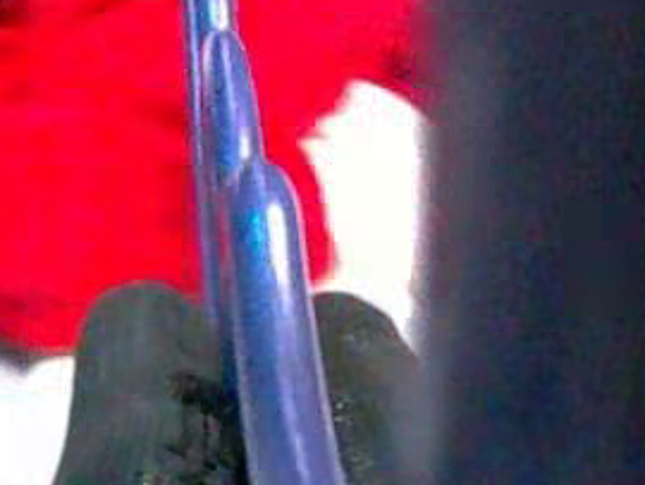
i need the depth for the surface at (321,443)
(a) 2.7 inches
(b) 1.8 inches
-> (a)
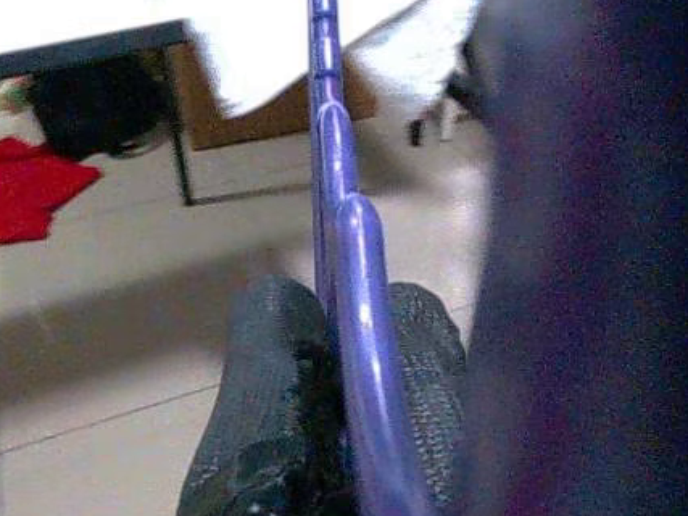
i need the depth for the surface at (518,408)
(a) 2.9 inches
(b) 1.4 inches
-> (a)
